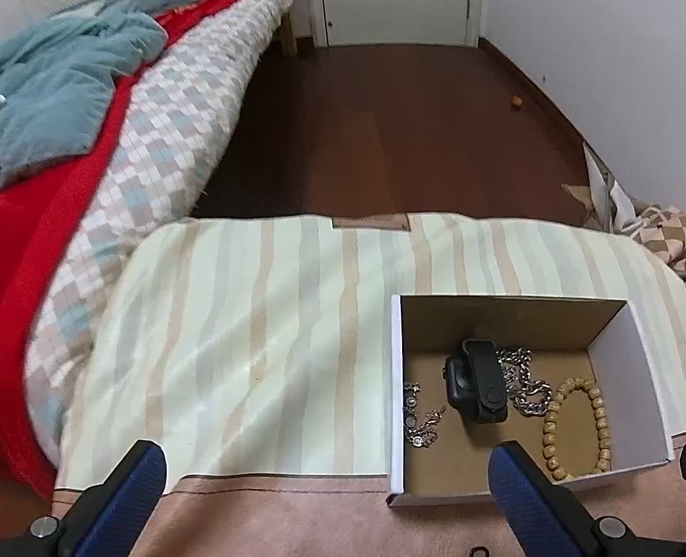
Input: Please report the distance between the lens and the point at column 448, row 33. (Unit: cm) Reply in plain English.
Output: Around 191.0 cm.
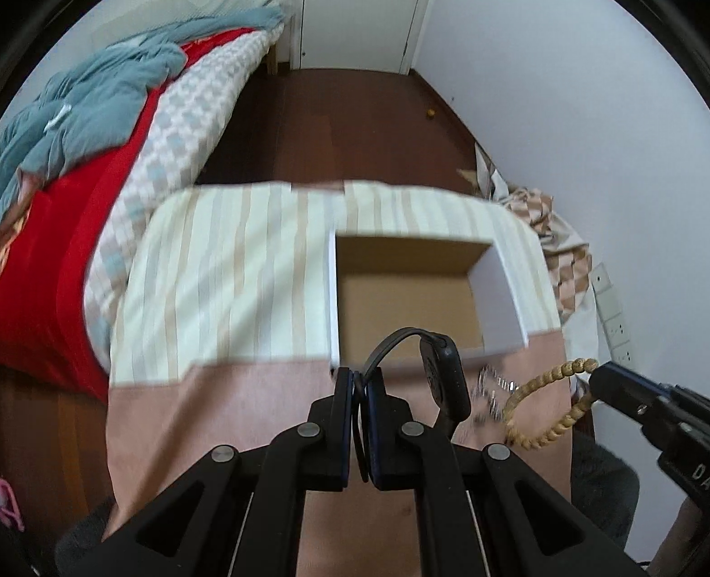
Input: Please report the distance between the lens and the point at column 249, row 467. (Unit: cm) Reply in plain English.
Output: Around 6.8 cm.
